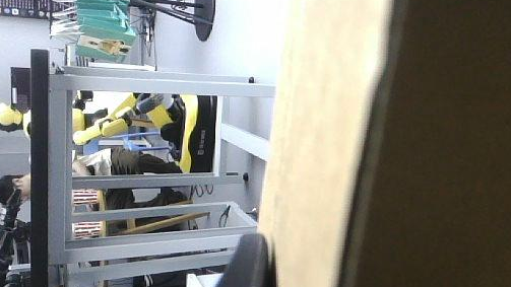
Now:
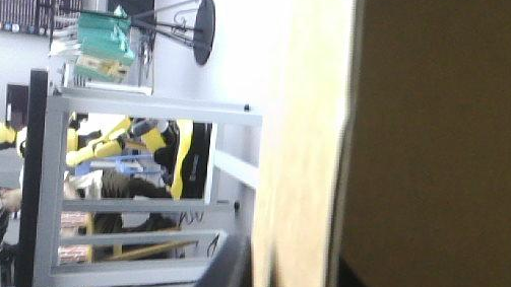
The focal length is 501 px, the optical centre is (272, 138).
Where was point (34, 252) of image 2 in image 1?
[47, 229]
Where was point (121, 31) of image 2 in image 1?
[120, 11]
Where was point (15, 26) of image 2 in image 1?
[15, 10]
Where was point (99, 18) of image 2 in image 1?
out of view
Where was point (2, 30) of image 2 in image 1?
[2, 15]
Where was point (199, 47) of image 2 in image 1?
[200, 22]
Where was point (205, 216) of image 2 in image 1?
[215, 188]
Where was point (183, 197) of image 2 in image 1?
[192, 171]
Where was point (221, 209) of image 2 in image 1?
[231, 181]
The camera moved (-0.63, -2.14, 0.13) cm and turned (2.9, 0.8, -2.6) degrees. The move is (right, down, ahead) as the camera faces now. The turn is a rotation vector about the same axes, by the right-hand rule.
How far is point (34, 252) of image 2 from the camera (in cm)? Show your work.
Same point in image 1: (47, 229)
Lens distortion: small
With the camera's turn undone = (47, 229) rotated by (-2.9, -0.8, 2.6) degrees = (32, 245)
Parallax in y = 245 − 252 = -7 px, too small to triangulate
Depth ≈ 160.6 cm
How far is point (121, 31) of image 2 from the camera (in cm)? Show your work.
Same point in image 1: (120, 11)
Lens distortion: small
With the camera's turn undone = (120, 11) rotated by (-2.9, -0.8, 2.6) degrees = (119, 30)
Parallax in x = 119 − 121 = -2 px, too small to triangulate
Depth ≈ 343.8 cm
